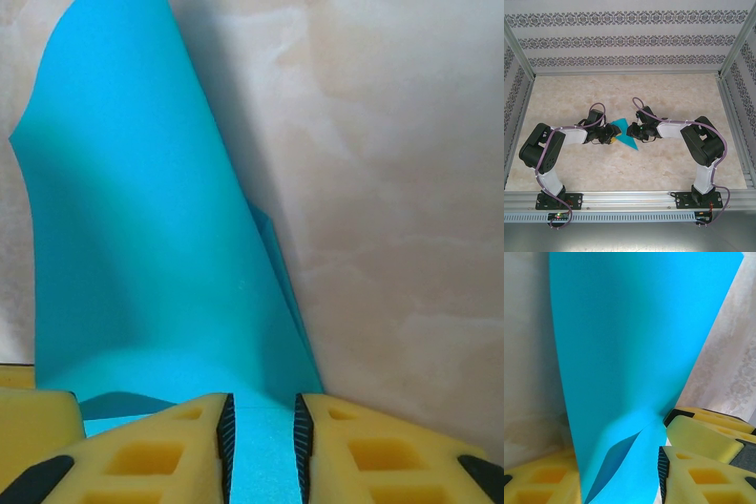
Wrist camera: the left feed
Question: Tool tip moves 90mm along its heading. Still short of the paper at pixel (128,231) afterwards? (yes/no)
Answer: no

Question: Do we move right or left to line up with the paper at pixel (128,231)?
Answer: left

